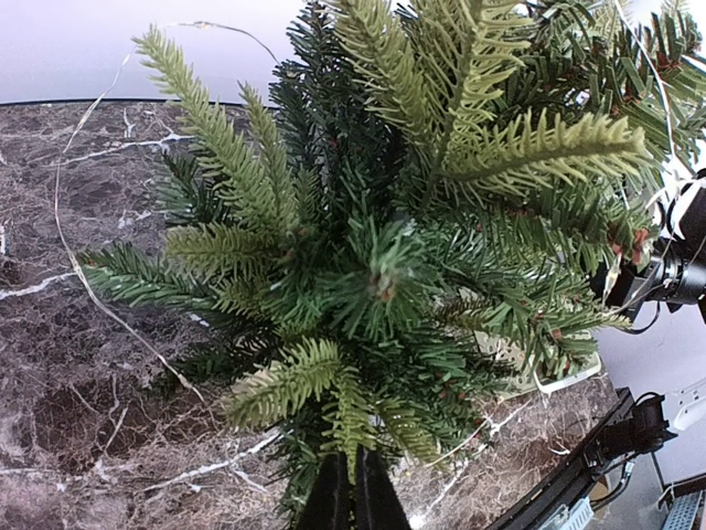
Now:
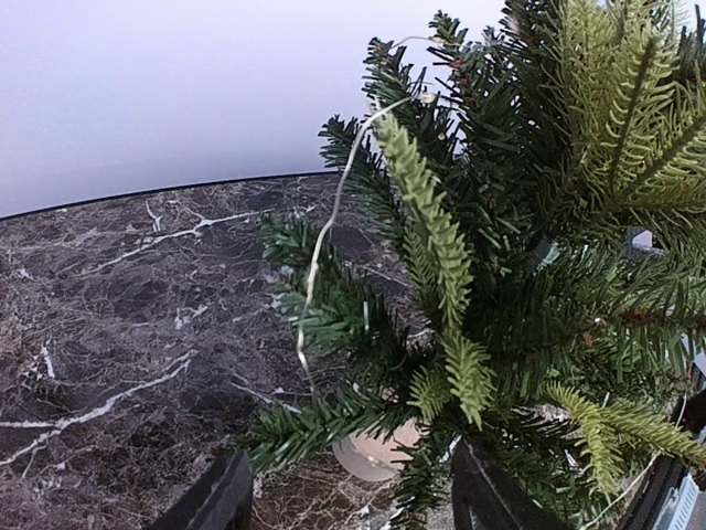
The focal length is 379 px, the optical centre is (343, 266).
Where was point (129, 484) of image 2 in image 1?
[43, 356]
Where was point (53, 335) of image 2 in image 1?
[12, 216]
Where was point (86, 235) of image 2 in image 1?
[63, 131]
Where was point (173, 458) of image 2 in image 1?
[85, 341]
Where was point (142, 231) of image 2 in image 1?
[113, 135]
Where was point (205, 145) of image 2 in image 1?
[192, 64]
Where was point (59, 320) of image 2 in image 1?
[20, 204]
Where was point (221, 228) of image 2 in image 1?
[185, 144]
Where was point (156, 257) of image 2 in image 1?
[118, 161]
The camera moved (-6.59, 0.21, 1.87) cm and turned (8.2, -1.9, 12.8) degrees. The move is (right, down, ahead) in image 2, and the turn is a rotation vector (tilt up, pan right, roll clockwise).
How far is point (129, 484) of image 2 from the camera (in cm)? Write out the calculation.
Match in image 1: (43, 356)
Lens distortion: too large to triangulate
Depth: about 24.1 cm
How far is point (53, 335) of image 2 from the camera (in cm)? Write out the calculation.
Match in image 1: (12, 216)
Lens distortion: too large to triangulate
Depth: about 30.5 cm
